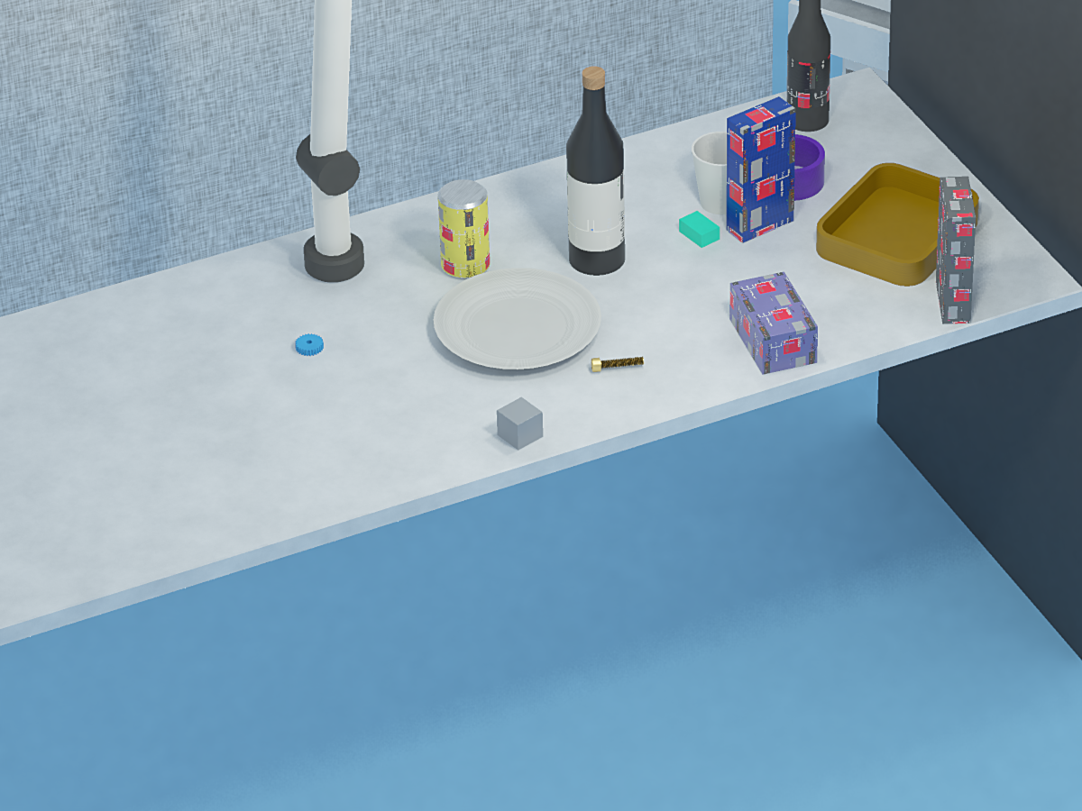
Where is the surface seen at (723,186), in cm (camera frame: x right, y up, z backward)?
(24.7, 29.7, -575.7)

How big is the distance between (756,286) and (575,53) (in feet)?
2.631

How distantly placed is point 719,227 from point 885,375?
766 millimetres

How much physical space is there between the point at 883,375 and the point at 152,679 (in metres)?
1.211

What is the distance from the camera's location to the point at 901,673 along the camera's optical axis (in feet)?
19.865

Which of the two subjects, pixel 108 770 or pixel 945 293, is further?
pixel 108 770

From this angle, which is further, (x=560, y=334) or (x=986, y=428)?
(x=986, y=428)

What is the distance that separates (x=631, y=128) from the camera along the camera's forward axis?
637.0cm

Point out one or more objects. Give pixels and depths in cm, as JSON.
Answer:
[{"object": "gear", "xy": [309, 344], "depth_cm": 557.2}, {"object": "bottle", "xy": [595, 184], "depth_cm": 559.9}]

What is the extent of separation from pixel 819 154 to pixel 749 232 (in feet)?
0.570

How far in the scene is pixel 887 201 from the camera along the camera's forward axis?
5.805 metres

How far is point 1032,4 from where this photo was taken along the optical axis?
562.7 centimetres

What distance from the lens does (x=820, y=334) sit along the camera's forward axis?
219.63 inches

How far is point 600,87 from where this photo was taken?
5535mm

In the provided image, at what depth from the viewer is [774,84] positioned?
23.737ft

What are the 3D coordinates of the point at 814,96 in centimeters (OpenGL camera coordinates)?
(38.0, 42.9, -590.9)

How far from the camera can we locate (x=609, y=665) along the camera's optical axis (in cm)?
608.3
